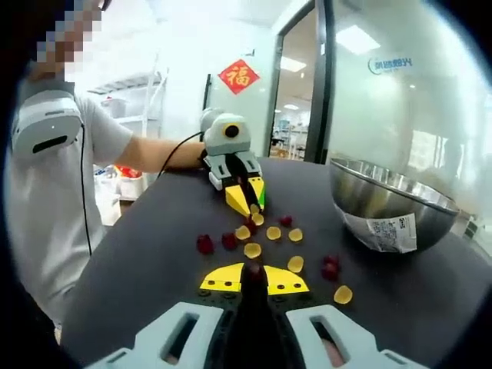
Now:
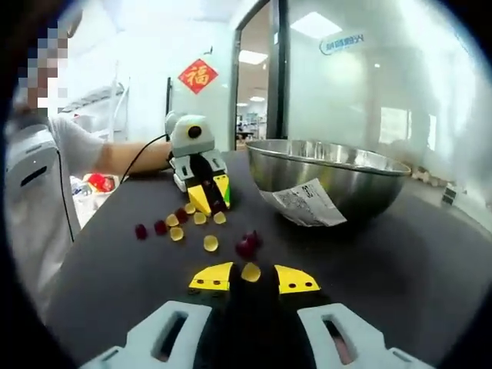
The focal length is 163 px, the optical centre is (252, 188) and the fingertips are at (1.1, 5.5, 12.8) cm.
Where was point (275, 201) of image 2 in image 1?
[363, 226]
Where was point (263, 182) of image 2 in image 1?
[347, 204]
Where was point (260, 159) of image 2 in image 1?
[349, 180]
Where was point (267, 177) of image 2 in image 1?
[352, 200]
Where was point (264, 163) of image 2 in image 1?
[353, 185]
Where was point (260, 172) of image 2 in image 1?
[346, 193]
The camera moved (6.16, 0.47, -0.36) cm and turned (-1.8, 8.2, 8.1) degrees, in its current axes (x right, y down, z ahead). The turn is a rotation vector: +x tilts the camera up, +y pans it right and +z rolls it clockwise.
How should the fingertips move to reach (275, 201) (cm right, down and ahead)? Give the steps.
Match in image 1: (363, 226)
Lens distortion: too large to triangulate
Depth ≈ 14.7 cm
Right of the camera = (x - centre x) × depth / focal length = (275 - 252) × 14.7 / 163 = 2.1 cm
Down from the camera = (y - centre y) × depth / focal length = (201 - 188) × 14.7 / 163 = 1.2 cm
From the fingertips = (right, down, depth) - fingertips = (2.1, 1.2, 14.7) - (1.1, 5.5, 12.8) = (1.0, -4.3, 1.9) cm
If I closed now, would that point be between the fingertips? no
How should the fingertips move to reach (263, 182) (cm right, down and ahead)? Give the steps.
Match in image 1: (347, 204)
Lens distortion: too large to triangulate
Depth ≈ 14.9 cm
Right of the camera = (x - centre x) × depth / focal length = (263 - 252) × 14.9 / 163 = 1.0 cm
Down from the camera = (y - centre y) × depth / focal length = (182 - 188) × 14.9 / 163 = -0.5 cm
From the fingertips = (right, down, depth) - fingertips = (1.0, -0.5, 14.9) - (1.1, 5.5, 12.8) = (-0.1, -6.0, 2.1) cm
If I closed now, would that point be between the fingertips? no
